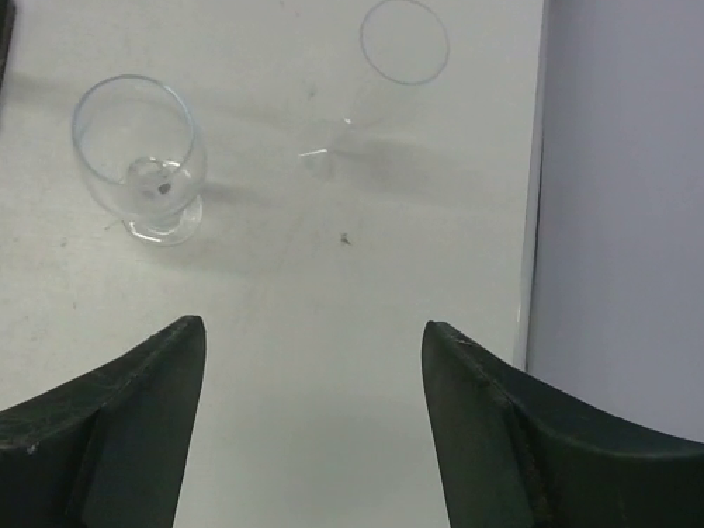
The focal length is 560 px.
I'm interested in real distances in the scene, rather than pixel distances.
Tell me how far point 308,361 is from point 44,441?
430 mm

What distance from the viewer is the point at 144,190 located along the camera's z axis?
0.987 feet

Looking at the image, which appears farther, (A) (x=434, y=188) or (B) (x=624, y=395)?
(A) (x=434, y=188)

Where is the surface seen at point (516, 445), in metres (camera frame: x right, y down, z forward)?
(0.024, 0.026, 0.081)

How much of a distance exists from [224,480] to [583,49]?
54.0 cm

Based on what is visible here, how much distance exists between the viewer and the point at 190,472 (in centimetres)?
45.2

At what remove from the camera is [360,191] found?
516 millimetres

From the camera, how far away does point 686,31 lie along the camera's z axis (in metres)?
0.456

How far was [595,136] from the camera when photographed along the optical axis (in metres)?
0.538

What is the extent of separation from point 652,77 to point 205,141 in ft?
1.283

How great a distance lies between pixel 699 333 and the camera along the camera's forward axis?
0.411 metres

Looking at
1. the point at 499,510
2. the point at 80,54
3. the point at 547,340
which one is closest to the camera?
the point at 499,510

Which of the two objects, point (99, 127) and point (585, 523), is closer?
point (585, 523)

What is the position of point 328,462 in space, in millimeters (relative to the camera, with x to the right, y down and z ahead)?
(-21, 174, 484)

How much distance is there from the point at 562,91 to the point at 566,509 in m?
0.600

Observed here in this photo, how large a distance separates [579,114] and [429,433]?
348 millimetres

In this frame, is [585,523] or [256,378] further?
[256,378]

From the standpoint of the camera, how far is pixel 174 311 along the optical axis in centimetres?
46.1

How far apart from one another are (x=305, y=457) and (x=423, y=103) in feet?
1.144

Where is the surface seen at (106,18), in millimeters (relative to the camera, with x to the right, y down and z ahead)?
(-216, -215, 469)

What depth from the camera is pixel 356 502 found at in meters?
0.488

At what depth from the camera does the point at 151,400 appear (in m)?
0.101

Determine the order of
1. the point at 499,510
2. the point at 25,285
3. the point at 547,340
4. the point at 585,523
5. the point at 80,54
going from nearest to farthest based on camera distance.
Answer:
the point at 585,523
the point at 499,510
the point at 25,285
the point at 80,54
the point at 547,340
